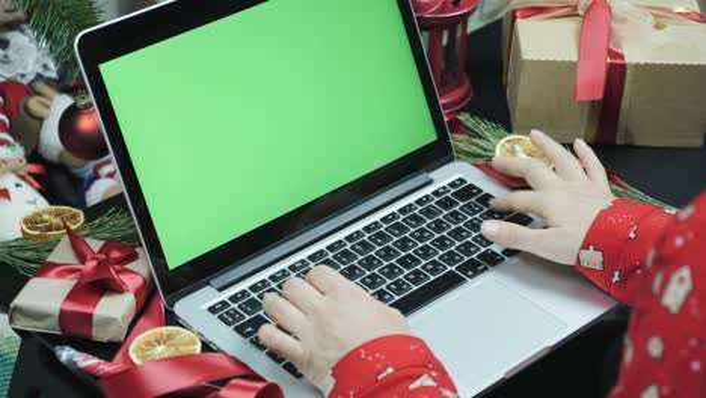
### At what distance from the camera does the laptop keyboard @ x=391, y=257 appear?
1.29 m

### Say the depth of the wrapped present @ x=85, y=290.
1.23 m

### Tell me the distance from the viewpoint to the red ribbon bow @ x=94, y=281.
1.23 m

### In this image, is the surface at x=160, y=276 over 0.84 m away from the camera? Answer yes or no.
yes

